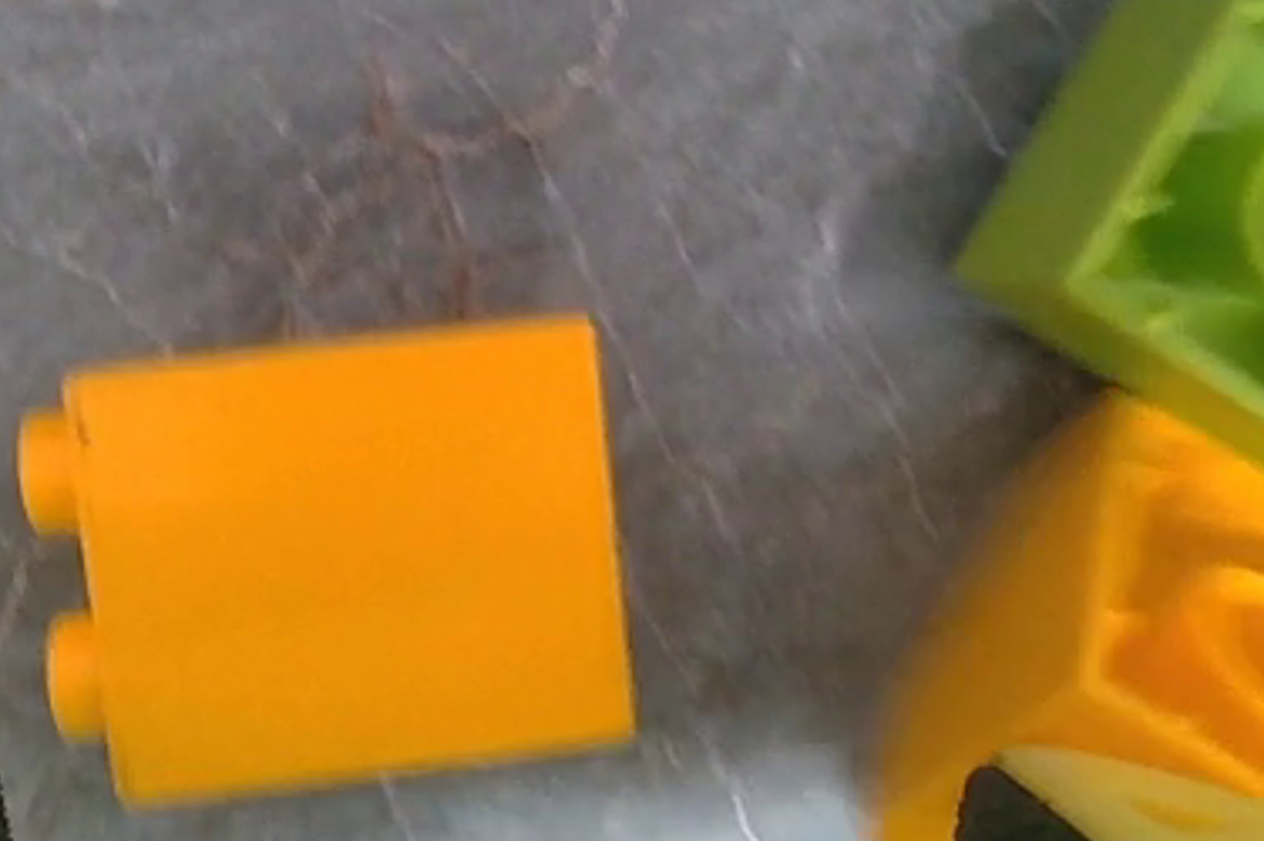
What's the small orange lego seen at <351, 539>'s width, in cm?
approximately 3.8 centimeters
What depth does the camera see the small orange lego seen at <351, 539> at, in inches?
approximately 3.7 inches
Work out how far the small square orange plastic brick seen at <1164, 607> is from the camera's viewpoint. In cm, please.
approximately 9.7 centimeters
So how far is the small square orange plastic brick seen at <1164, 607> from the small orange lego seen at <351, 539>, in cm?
approximately 6.0 centimeters
